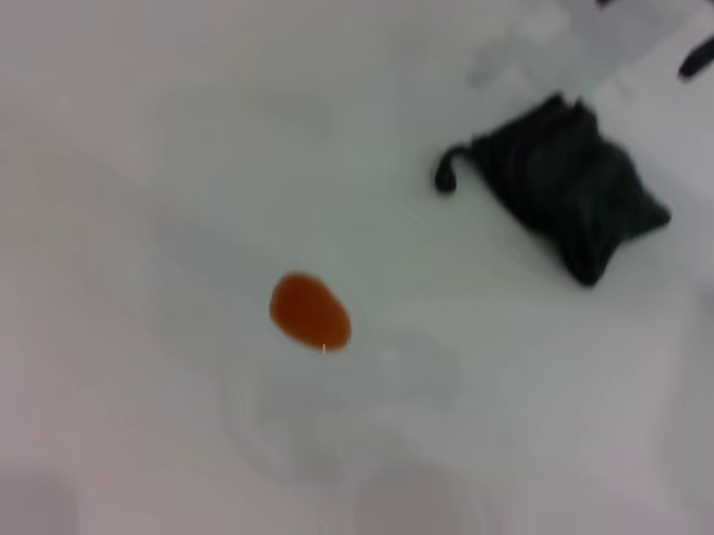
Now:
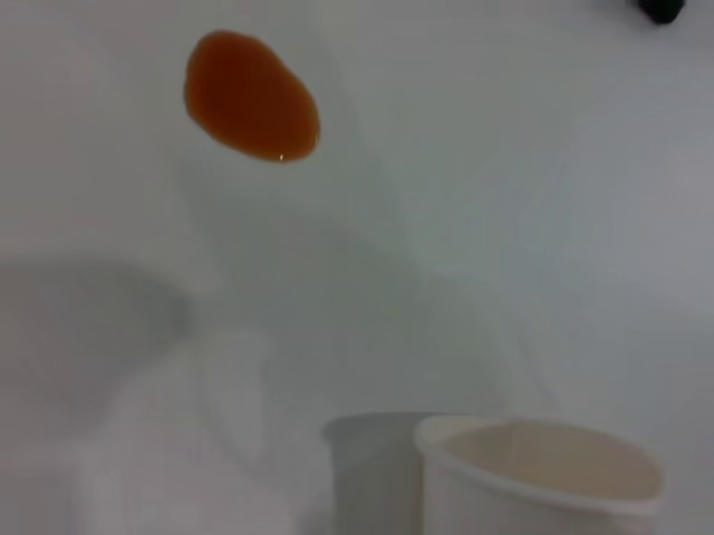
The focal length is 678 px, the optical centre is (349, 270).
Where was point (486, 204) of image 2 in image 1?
[462, 383]
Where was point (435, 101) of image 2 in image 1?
[430, 312]
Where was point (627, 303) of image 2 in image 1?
[564, 467]
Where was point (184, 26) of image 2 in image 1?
[273, 254]
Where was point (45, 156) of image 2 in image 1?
[180, 325]
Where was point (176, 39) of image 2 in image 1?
[267, 261]
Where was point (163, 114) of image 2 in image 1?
[254, 305]
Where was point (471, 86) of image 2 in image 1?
[454, 304]
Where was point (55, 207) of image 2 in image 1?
[182, 357]
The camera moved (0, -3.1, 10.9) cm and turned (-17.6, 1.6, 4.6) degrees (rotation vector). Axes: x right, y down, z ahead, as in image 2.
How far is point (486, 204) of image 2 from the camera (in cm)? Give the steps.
Match in image 1: (462, 383)
Lens distortion: small
Without the rotation = (462, 383) rotated by (17.6, -1.6, -4.6) degrees = (443, 165)
Parallax in x = 443 - 486 = -43 px
Pixels from centre = 443 - 349 = 94 px
Depth = (focal length * move right - pixels from centre * move ahead) / parallax = (678 * 0 - 94 * 10.9) / (-43) = (0 - 1024.6) / (-43) = -1024.6 / (-43) = 23.8 cm
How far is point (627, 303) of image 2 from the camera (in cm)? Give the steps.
Match in image 1: (564, 467)
Lens distortion: small
Without the rotation = (564, 467) rotated by (17.6, -1.6, -4.6) degrees = (542, 237)
Parallax in x = 542 - 627 = -85 px
Pixels from centre = 542 - 349 = 193 px
Depth = (focal length * move right - pixels from centre * move ahead) / parallax = (678 * 0 - 193 * 10.9) / (-85) = (0 - 2103.7) / (-85) = -2103.7 / (-85) = 24.7 cm
